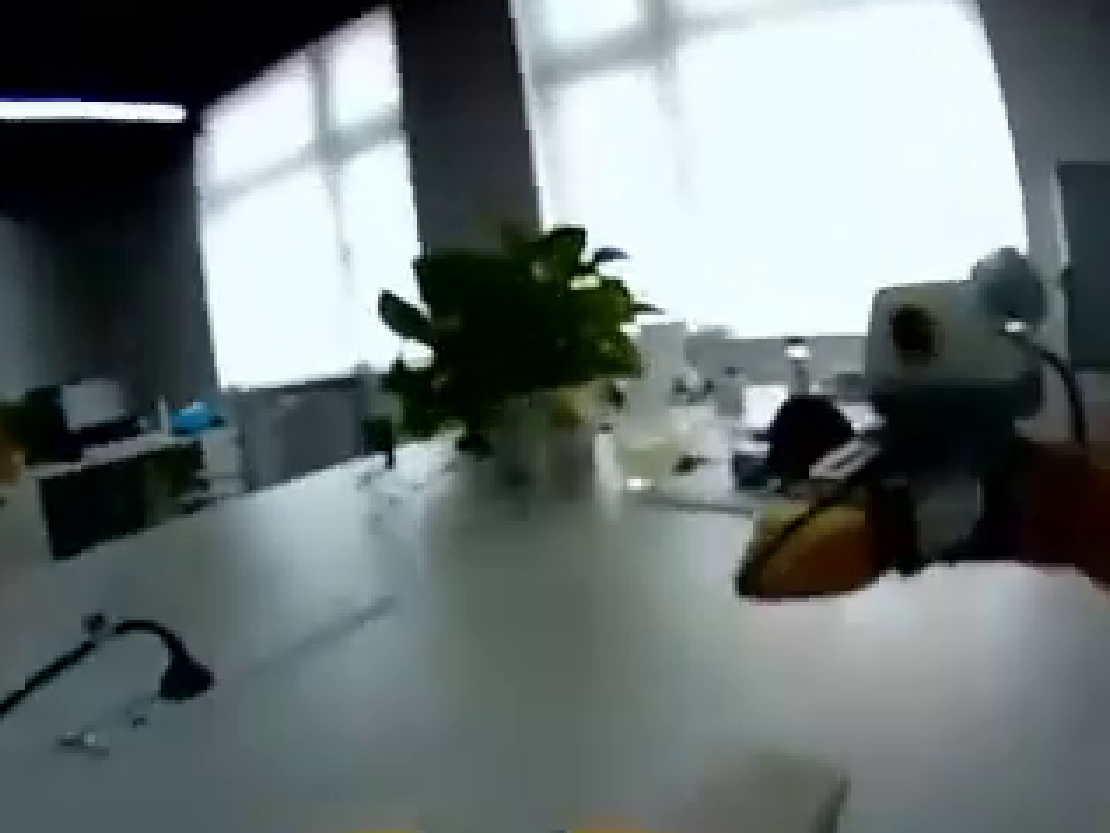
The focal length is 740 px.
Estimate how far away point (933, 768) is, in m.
0.28
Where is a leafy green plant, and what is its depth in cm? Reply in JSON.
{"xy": [523, 320], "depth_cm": 96.4}
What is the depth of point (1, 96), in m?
2.60
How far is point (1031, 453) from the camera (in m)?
0.24
